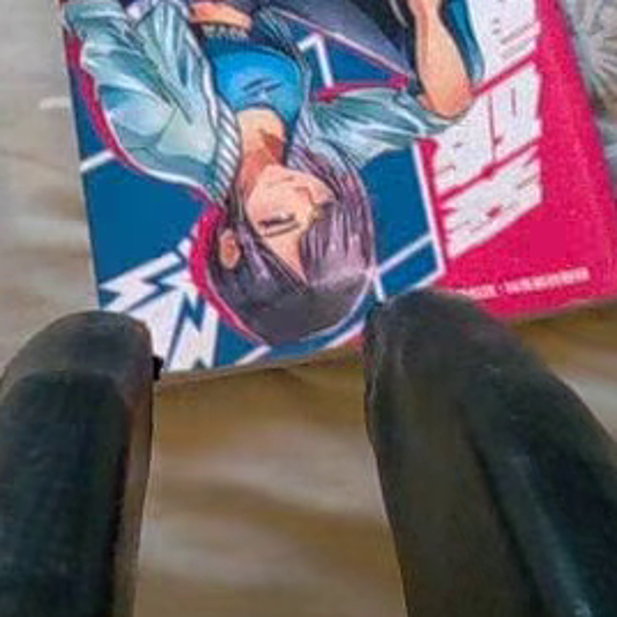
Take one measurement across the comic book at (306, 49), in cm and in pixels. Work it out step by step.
Actual span ~ 14.4 cm
Edges: (73, 83), (560, 13)
Apparent span = sqrt((560 - 73)**2 + (83 - 13)**2) = 492 px
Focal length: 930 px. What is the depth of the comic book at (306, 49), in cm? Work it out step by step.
Depth = focal length * actual span / apparent span = 930 * 14.4 / 492 = 27.2 cm
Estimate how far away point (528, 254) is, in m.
0.251
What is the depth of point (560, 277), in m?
0.248
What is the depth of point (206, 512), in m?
0.255
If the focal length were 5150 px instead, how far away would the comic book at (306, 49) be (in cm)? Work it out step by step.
Depth = focal length * actual span / apparent span = 5150 * 14.4 / 492 = 150.7 cm
